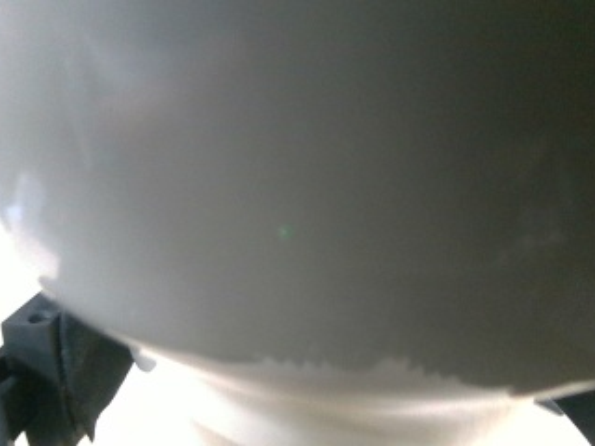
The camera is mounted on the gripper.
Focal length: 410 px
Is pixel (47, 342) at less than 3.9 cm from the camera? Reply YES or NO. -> NO
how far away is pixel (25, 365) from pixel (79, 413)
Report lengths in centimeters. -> My estimate is 1.3 cm.
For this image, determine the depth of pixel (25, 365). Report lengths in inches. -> Roughly 2.5 in from the viewpoint.
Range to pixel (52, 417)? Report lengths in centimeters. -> About 6.6 cm from the camera.
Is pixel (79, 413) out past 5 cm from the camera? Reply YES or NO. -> YES
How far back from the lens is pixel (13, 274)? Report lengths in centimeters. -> Around 30.8 cm.
